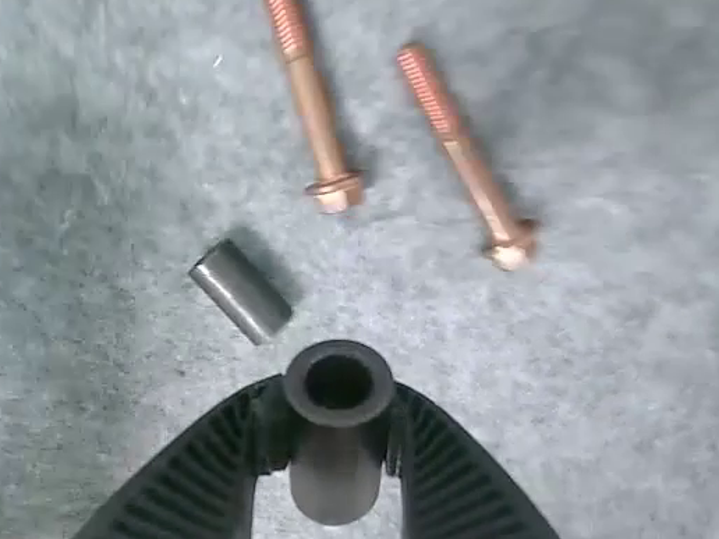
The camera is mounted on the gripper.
farthest of the point at (198,524) and the point at (669,212) ... the point at (669,212)
the point at (551,56) distance from lens ... 19 cm
the point at (135,286) depth ... 22 cm
farther from camera (the point at (141,408) vs the point at (549,141)) ... the point at (141,408)
